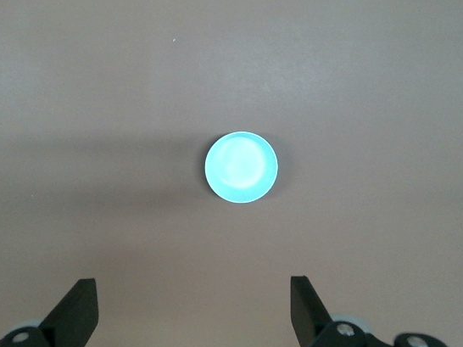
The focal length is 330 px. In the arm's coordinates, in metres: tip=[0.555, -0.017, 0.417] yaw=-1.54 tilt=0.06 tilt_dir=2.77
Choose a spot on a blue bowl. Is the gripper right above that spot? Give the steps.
Blue bowl: at (241, 168)
Going straight down, the gripper lands at: (212, 158)
Gap right in the picture ≈ 0.050 m
Gap up in the picture ≈ -0.020 m
Picture right, in the arm's axes = (cos(yaw), sin(yaw)) = (cos(-1.54), sin(-1.54)) = (0.031, -1.000)
Picture up, in the arm's axes = (-sin(yaw), cos(yaw)) = (1.000, 0.031)
Move = gap right × picture right + gap up × picture up = 0.050 × (0.031, -1.000) + (-0.020) × (1.000, 0.031) = (-0.018, -0.051) m
Target = tip + move = (0.555, -0.017) + (-0.018, -0.051) = (0.537, -0.068) m
Length of the move = √((-0.018)² + (-0.051)²) = 0.054 m
Lined up (within 0.02 m)? 0.054 ≥ 0.02, so no
